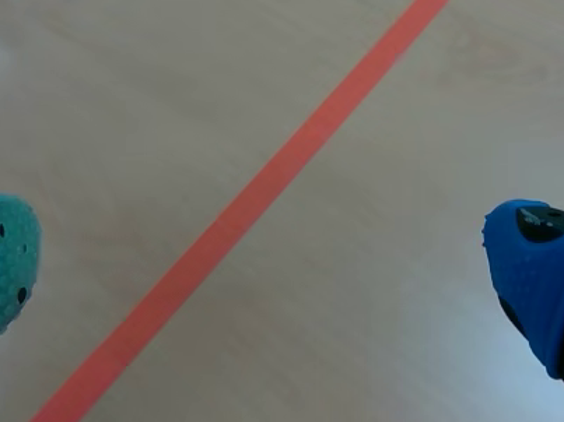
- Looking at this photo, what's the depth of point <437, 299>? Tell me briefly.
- Relative to the camera, point <437, 299> sits at a depth of 27.7 centimeters.
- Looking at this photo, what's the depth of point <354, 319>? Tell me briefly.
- Relative to the camera, point <354, 319> sits at a depth of 28.0 centimeters.
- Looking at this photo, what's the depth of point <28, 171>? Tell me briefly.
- Relative to the camera, point <28, 171> sits at a depth of 36.1 centimeters.
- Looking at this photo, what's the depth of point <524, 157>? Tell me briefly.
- Relative to the camera, point <524, 157> sits at a depth of 30.9 centimeters.
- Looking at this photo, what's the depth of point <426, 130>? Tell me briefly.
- Relative to the camera, point <426, 130> sits at a depth of 32.9 centimeters.
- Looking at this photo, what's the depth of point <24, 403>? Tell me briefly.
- Relative to the camera, point <24, 403> sits at a depth of 28.7 centimeters.
